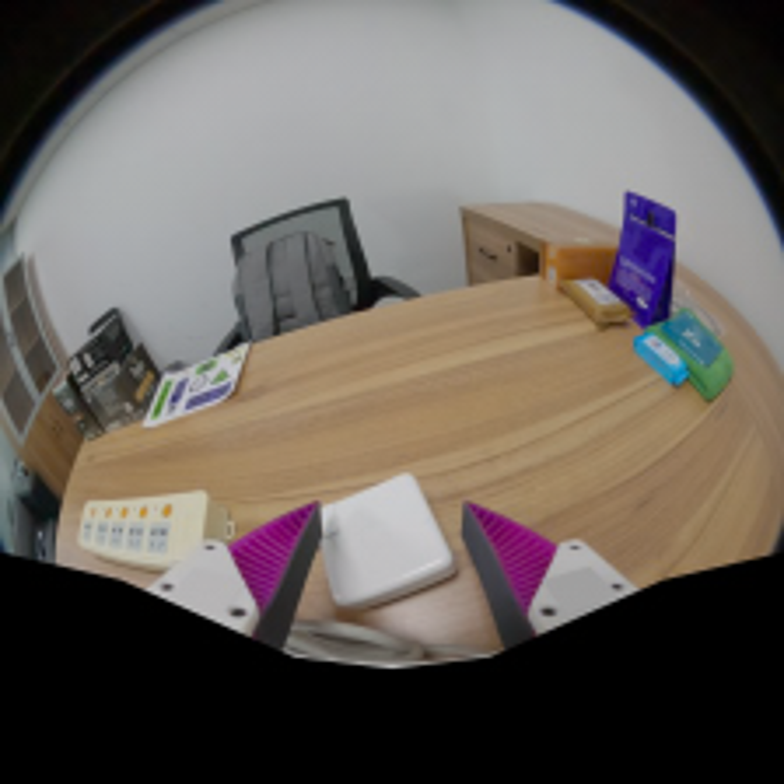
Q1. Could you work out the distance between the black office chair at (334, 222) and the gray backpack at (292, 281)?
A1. 26.6 centimeters.

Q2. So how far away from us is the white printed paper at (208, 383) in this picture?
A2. 40.6 centimeters.

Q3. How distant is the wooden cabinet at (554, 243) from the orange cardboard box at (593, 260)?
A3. 7.4 centimeters.

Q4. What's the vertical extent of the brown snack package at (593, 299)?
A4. 3.2 centimeters.

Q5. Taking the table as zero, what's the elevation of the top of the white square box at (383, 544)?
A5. 3.1 centimeters.

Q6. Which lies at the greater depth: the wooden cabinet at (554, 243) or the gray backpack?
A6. The gray backpack.

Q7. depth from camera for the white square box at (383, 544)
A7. 17.6 centimeters.

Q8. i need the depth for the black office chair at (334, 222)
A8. 85.2 centimeters.

